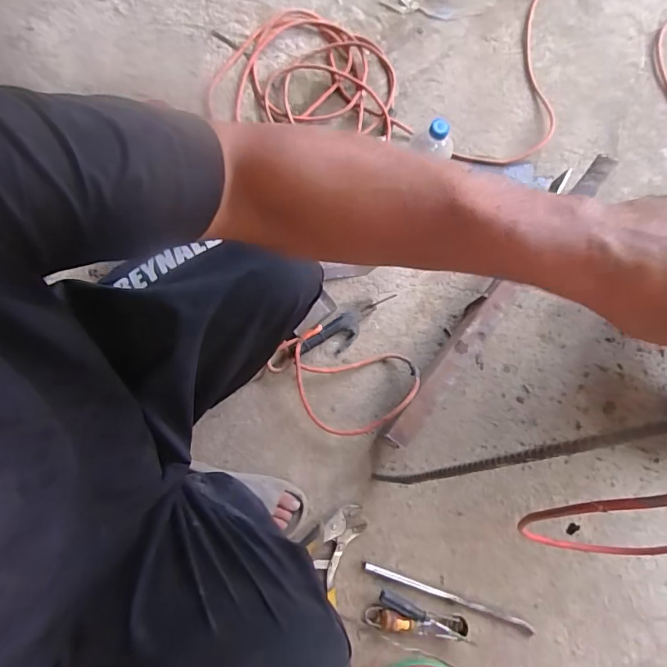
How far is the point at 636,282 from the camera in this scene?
232 millimetres

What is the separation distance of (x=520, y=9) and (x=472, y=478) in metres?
1.134

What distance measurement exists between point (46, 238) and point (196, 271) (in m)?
0.233

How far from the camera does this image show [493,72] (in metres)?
1.074

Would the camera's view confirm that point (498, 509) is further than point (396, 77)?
No

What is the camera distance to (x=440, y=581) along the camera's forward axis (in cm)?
81.6

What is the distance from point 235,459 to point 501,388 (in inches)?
21.39

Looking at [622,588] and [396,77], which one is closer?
[622,588]

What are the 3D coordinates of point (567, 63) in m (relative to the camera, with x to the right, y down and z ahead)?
(0.577, -0.667, 1.103)

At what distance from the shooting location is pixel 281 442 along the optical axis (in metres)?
0.856

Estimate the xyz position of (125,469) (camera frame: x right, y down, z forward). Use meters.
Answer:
(-0.207, 0.136, 0.446)

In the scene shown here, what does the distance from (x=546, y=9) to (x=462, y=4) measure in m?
0.219

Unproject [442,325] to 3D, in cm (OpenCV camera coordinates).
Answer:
(22.7, -1.6, 92.7)

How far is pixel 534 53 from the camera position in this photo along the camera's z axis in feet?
3.640

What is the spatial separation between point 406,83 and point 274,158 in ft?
3.082

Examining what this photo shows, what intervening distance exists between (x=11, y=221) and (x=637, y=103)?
1352 millimetres

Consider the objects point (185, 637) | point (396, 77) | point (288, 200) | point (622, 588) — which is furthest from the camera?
point (396, 77)

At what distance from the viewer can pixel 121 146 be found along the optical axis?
0.815 feet

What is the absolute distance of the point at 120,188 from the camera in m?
0.254

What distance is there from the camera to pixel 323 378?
34.57 inches

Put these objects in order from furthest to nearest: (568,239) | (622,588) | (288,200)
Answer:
(622,588) → (288,200) → (568,239)

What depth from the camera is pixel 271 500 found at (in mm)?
788

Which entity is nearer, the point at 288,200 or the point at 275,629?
the point at 288,200
